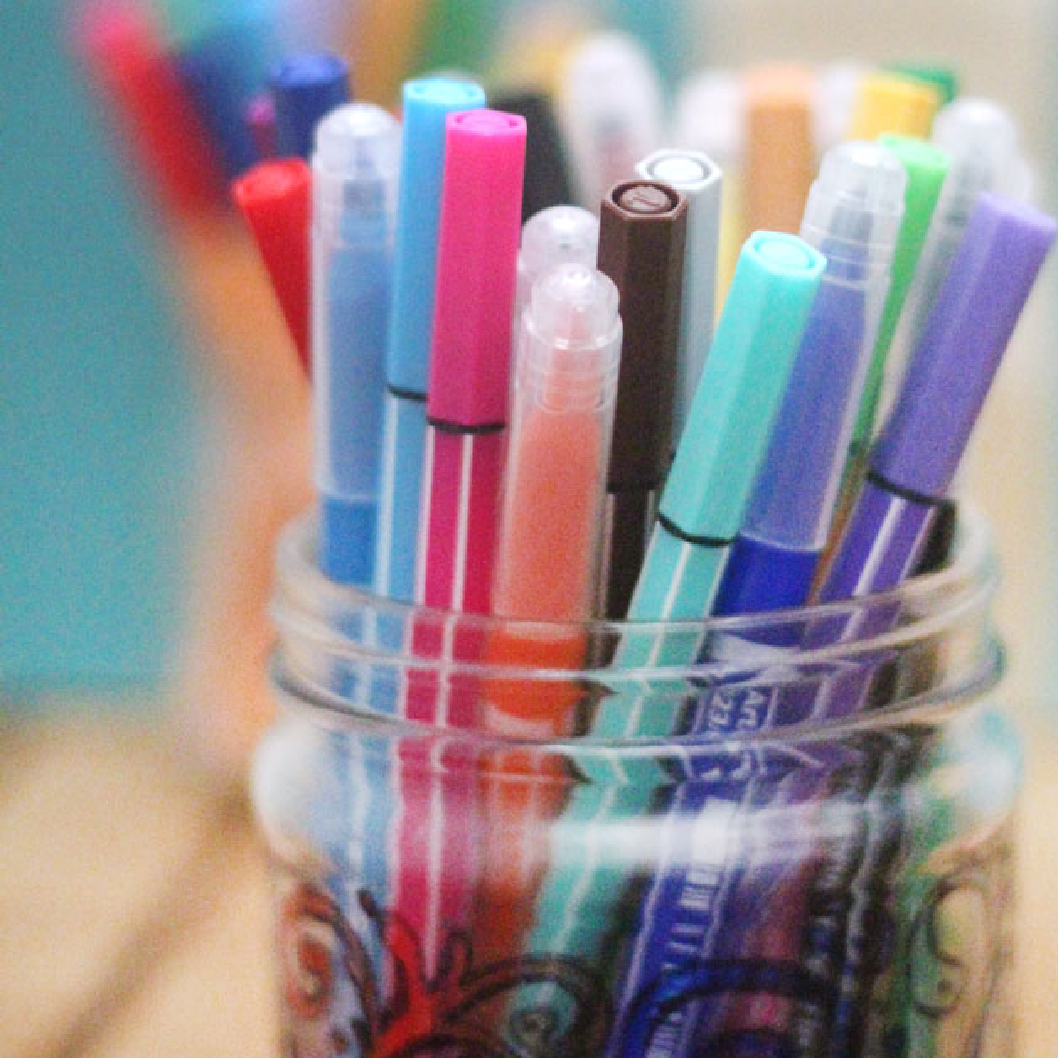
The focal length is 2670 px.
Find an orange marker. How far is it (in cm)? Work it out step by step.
Location: (546, 577)
Opposite edges: (501, 956), (582, 263)
Size in the image = sqrt((582 - 501)^2 + (956 - 263)^2) = 698 px
Actual size ≈ 8.4 cm
Depth = focal length * actual size / size in the image = 2670 * 8.4 / 698 = 32.1 cm
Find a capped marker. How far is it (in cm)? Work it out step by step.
Location: (415, 327)
Opposite edges: (395, 595), (430, 80)
Size in the image = sqrt((430 - 395)^2 + (595 - 80)^2) = 516 px
Actual size ≈ 6.4 cm
Depth = focal length * actual size / size in the image = 2670 * 6.4 / 516 = 33.1 cm
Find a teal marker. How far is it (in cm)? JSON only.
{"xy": [683, 575], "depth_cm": 32.4}
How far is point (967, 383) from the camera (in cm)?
32.8
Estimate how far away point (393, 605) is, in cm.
33.8
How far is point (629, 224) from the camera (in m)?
0.314
